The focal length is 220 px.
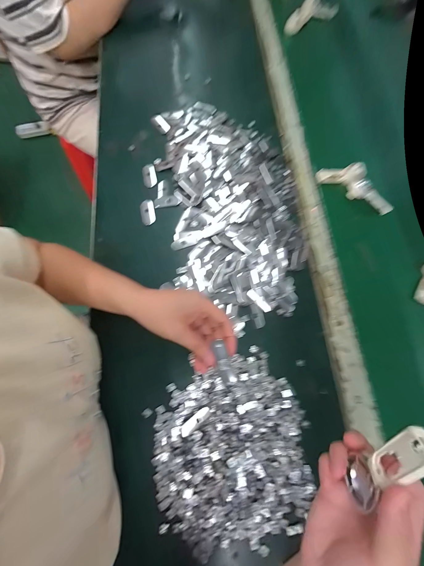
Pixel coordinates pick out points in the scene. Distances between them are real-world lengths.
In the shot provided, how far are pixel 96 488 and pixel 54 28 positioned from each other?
846mm

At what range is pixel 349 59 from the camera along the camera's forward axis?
61.8 centimetres

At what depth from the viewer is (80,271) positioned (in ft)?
0.988

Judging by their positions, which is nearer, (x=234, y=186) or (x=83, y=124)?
(x=234, y=186)

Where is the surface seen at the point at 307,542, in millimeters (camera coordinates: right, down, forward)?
(83, 226, 195)

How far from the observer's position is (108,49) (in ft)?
1.791

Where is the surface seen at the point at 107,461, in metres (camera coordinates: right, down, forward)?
(-0.124, 0.211, 0.265)

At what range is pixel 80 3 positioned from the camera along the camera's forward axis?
0.510 m

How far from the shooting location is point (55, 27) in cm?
49.4

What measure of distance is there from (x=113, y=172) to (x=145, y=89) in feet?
0.783

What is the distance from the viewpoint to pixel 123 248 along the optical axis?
1.359ft

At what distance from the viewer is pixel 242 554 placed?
11.92 inches

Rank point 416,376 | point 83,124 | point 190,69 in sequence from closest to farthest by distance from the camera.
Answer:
point 416,376, point 190,69, point 83,124

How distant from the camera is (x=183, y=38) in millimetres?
585

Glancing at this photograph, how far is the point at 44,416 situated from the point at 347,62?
0.992 m

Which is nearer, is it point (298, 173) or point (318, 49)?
point (298, 173)

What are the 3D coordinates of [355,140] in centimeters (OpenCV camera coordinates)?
(46.9, -46.6, 73.2)

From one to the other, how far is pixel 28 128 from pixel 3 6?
3.243ft

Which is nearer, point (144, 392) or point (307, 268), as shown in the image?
point (144, 392)

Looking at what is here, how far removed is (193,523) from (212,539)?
3.2 centimetres

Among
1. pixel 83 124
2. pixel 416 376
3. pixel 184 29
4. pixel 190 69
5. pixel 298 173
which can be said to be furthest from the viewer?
pixel 83 124

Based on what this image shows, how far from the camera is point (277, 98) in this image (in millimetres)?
527

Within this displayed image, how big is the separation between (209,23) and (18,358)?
34.97 inches
